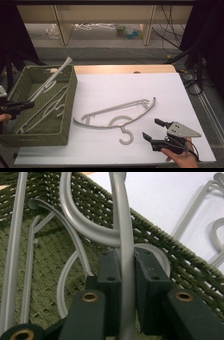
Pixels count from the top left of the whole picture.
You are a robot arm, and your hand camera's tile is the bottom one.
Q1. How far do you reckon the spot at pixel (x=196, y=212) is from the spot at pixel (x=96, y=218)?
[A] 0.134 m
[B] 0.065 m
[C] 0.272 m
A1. [C]

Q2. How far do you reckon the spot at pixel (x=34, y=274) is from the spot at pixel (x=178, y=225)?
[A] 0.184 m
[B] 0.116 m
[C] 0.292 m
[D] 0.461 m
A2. [C]

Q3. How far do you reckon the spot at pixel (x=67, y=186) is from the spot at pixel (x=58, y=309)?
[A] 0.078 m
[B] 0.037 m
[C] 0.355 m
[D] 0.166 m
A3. [D]

